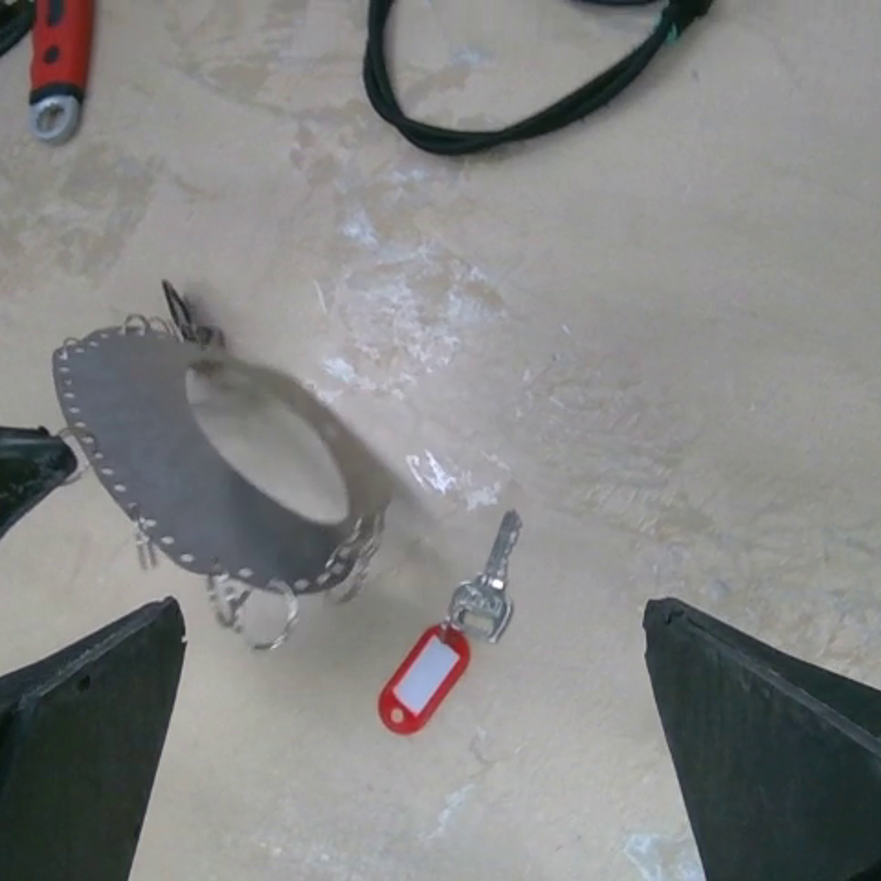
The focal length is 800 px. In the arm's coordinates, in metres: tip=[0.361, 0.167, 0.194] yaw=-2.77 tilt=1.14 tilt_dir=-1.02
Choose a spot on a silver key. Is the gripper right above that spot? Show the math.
Silver key: at (481, 606)
Where the gripper would land: (583, 641)
Gap right in the picture ~ -0.040 m
Gap up in the picture ~ 0.015 m
Picture right, in the arm's axes = (cos(yaw), sin(yaw)) = (cos(-2.77), sin(-2.77)) = (-0.932, -0.363)
Picture up, in the arm's axes = (-sin(yaw), cos(yaw)) = (0.363, -0.932)
Move = gap right * picture right + gap up * picture up = -0.040 * (-0.932, -0.363) + 0.015 * (0.363, -0.932) = (0.043, 0.001) m
New position = tip + move = (0.361, 0.167) + (0.043, 0.001) = (0.404, 0.168) m
Distance to move = sqrt(0.043**2 + 0.001**2) = 0.043 m
Lined up (within 0.02 m)? 0.043 >= 0.02, so no
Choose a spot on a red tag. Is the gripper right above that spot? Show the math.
Red tag: at (434, 669)
Where the gripper would land: (583, 641)
Gap right in the picture ~ -0.061 m
Gap up in the picture ~ -0.010 m
Picture right, in the arm's axes = (cos(yaw), sin(yaw)) = (cos(-2.77), sin(-2.77)) = (-0.932, -0.363)
Picture up, in the arm's axes = (-sin(yaw), cos(yaw)) = (0.363, -0.932)
Move = gap right * picture right + gap up * picture up = -0.061 * (-0.932, -0.363) + (-0.010) * (0.363, -0.932) = (0.053, 0.031) m
New position = tip + move = (0.361, 0.167) + (0.053, 0.031) = (0.414, 0.198) m
Distance to move = sqrt(0.053**2 + 0.031**2) = 0.061 m
Lined up (within 0.02 m)? 0.061 >= 0.02, so no
